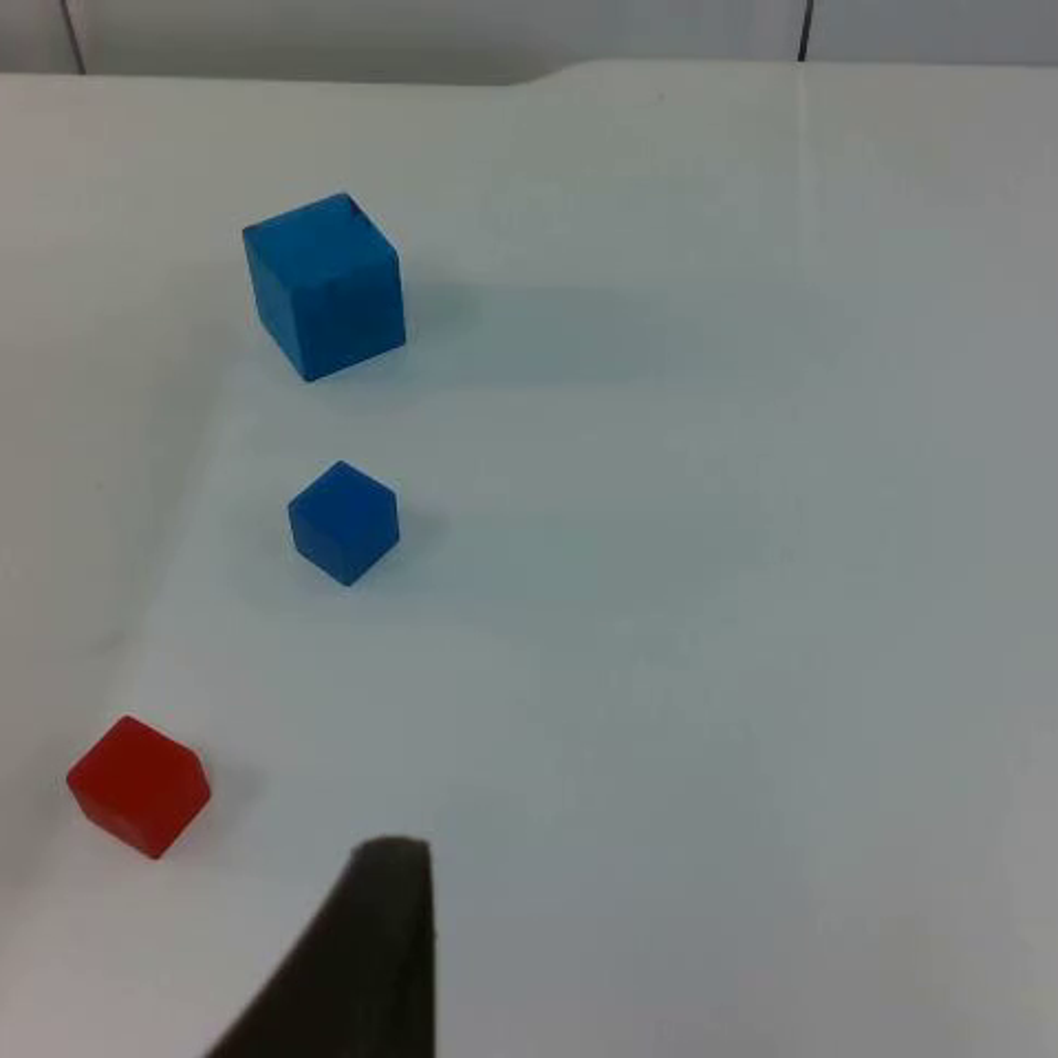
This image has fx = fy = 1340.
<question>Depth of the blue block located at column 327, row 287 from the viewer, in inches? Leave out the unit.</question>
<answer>21</answer>
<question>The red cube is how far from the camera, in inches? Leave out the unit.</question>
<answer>16</answer>
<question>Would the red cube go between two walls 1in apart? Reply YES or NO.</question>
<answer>NO</answer>
